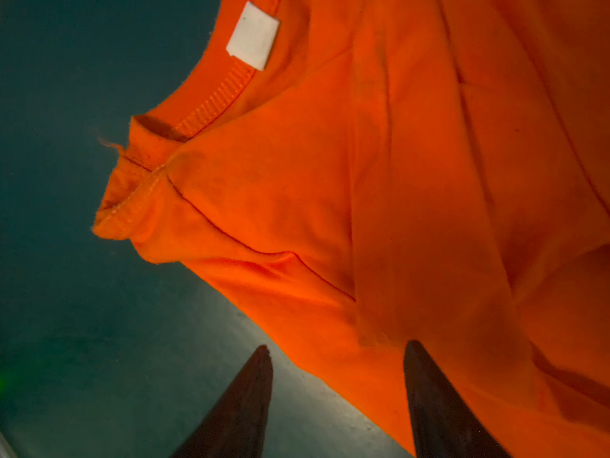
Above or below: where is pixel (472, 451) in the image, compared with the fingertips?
Pixel (472, 451) appears below the fingertips in the image.
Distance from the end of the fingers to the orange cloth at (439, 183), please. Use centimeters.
Around 8.5 cm to the orange cloth.
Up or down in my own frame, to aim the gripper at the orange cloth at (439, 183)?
It's up in the gripper's frame.
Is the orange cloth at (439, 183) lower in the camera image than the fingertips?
No.
